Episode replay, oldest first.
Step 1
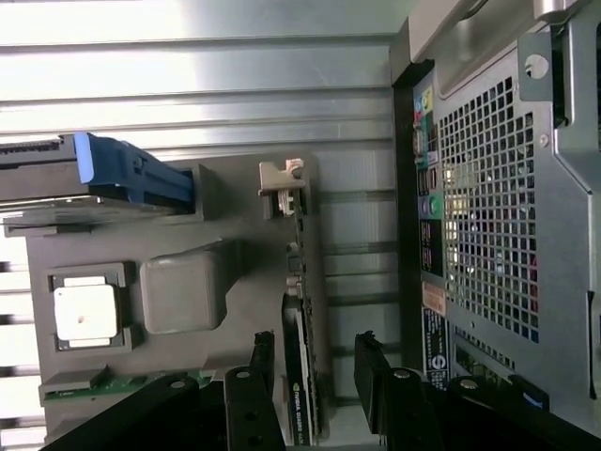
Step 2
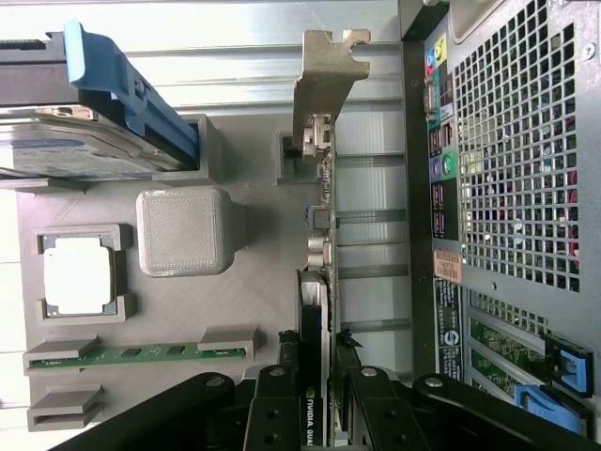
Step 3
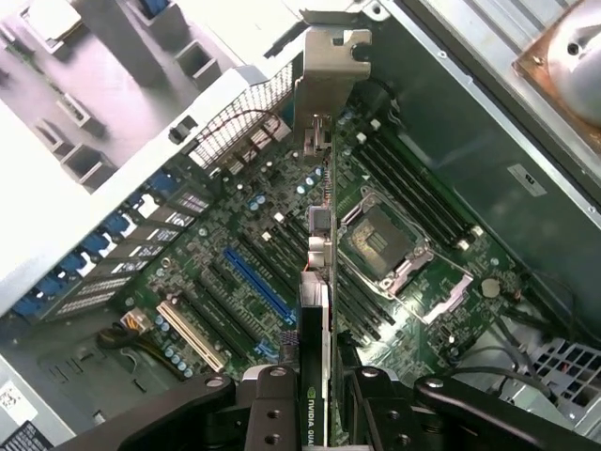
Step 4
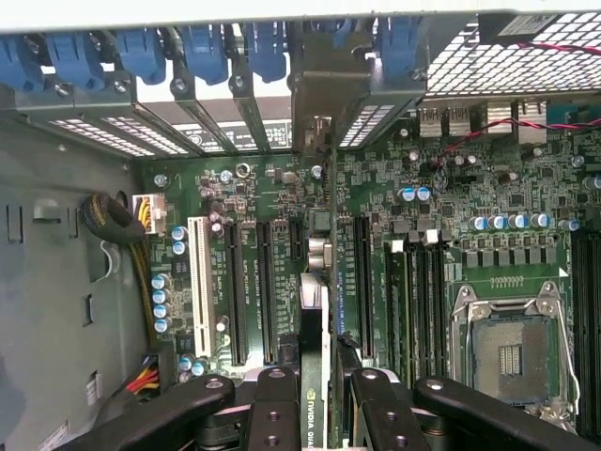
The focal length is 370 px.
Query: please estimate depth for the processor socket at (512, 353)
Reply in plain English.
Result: 9.5 inches or so.
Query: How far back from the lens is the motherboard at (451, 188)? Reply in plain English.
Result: 9.4 inches, roughly.
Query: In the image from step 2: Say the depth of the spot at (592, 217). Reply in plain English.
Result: Looks like 4.7 inches.
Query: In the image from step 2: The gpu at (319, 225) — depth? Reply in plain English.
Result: Maybe 5.8 inches.
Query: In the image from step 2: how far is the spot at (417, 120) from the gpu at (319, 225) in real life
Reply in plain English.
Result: I get 5.7 inches.
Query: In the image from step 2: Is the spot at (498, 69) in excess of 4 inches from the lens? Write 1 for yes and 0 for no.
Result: 1
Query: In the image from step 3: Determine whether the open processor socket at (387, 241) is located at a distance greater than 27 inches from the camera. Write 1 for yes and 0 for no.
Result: 0
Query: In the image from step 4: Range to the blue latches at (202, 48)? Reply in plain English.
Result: About 4.5 inches.
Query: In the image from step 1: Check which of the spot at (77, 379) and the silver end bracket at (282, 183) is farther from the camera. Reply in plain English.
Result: It would be the spot at (77, 379).
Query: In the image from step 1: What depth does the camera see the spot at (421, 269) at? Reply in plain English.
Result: The camera is 10.6 inches from the spot at (421, 269).
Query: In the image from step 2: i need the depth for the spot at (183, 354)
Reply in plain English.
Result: Somewhere near 9.5 inches.
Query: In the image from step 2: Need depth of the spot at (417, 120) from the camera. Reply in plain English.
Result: Close to 9.8 inches.
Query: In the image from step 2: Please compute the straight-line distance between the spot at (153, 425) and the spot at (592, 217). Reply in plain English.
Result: 5.6 inches or so.
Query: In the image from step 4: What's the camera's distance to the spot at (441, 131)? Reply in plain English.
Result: The depth is 9.0 inches.
